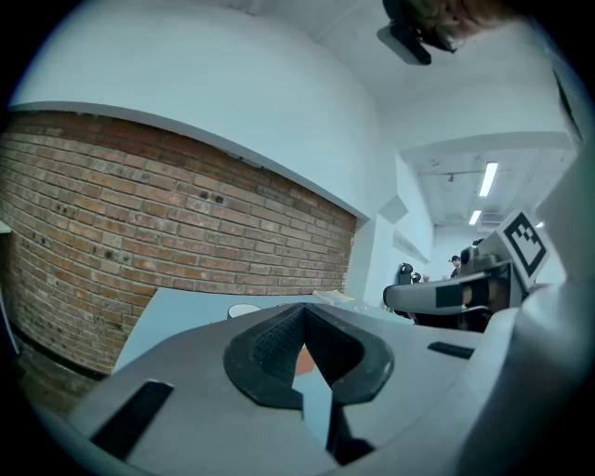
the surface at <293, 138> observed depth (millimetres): 631
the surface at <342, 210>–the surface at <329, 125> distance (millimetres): 629
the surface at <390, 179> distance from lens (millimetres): 995
